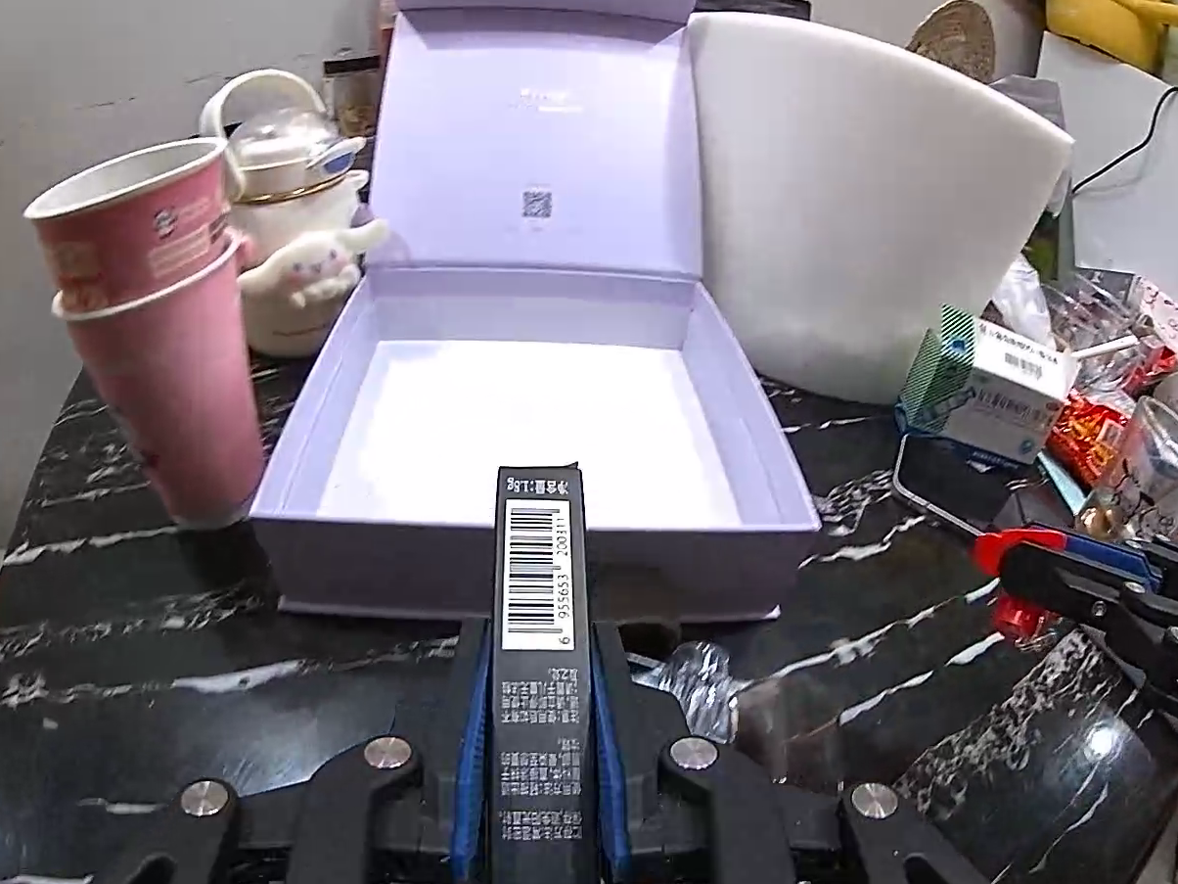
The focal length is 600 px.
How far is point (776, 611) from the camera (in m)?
0.254
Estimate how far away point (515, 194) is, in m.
0.364
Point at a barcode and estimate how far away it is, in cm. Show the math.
Pixel: (538, 569)
Edges: (503, 574), (571, 575)
Span in pixels = sqrt((571 - 503)**2 + (575 - 574)**2) = 68 px
True span ~ 1.3 cm
Depth = focal length * true span / span in pixels = 600 * 1.3 / 68 = 11.5 cm
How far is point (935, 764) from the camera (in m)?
0.196
